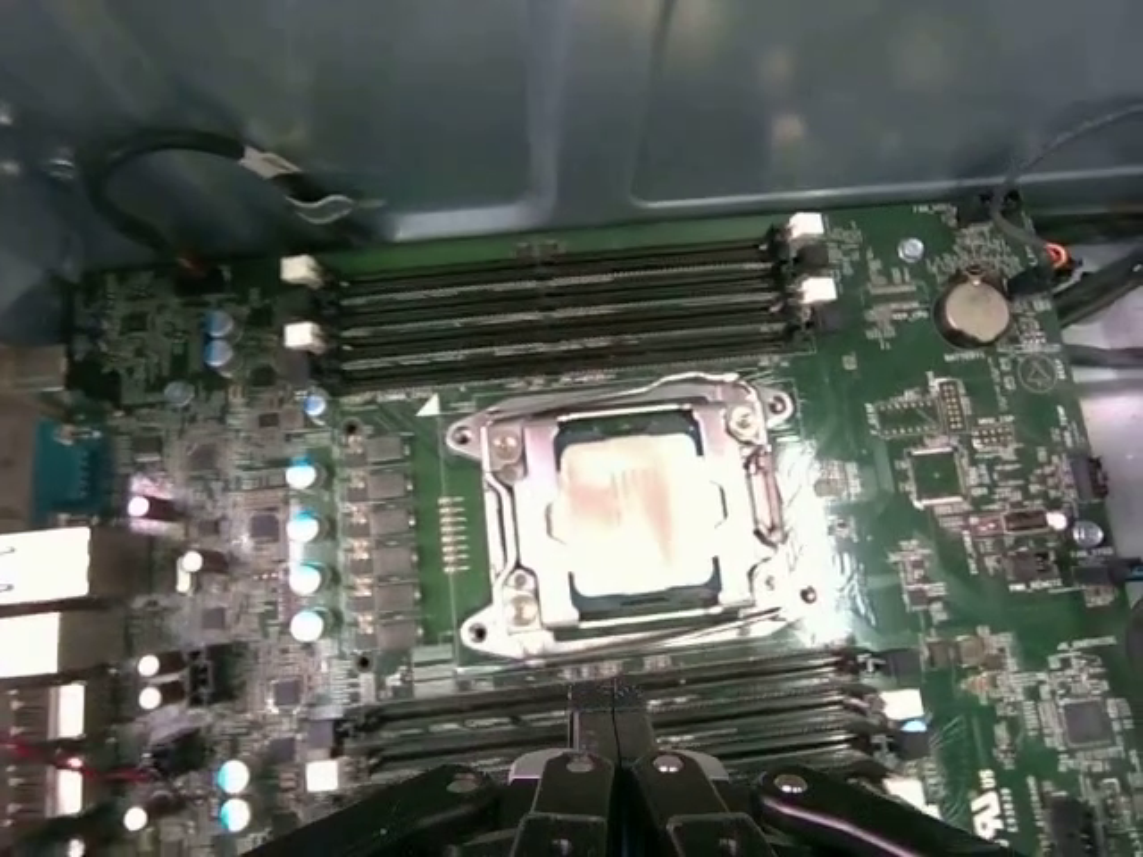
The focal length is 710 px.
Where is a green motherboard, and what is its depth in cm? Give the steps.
Location: (804, 472)
Endpoints: (182, 589), (1106, 523)
Size in the image = sqrt((1106 - 182)^2 + (589 - 523)^2) = 926 px
Real size: about 26.9 cm
Depth = focal length * real size / size in the image = 710 * 26.9 / 926 = 20.6 cm
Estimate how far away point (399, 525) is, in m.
0.195
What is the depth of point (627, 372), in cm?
21.2
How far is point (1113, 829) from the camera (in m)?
0.194
